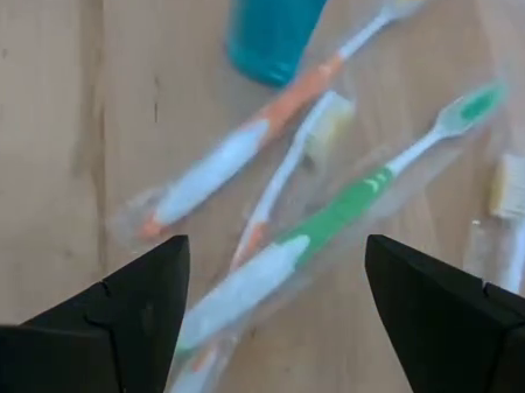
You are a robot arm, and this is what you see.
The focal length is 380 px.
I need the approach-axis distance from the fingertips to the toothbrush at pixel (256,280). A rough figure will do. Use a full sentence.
The forward offset of the toothbrush at pixel (256,280) from the gripper's fingertips along the gripper's axis is 2 centimetres.
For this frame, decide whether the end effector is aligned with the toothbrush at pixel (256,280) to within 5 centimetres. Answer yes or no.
Yes.
